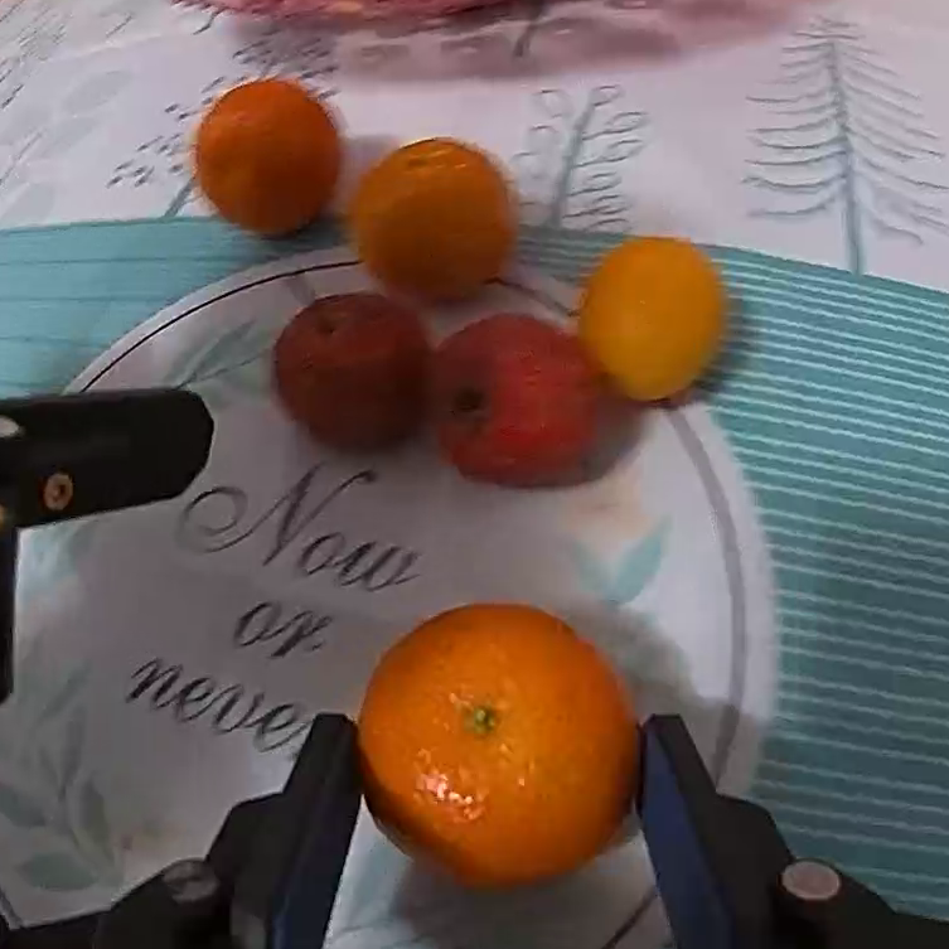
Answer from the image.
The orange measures 4.0 cm across.
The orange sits 10.1 cm from the camera.
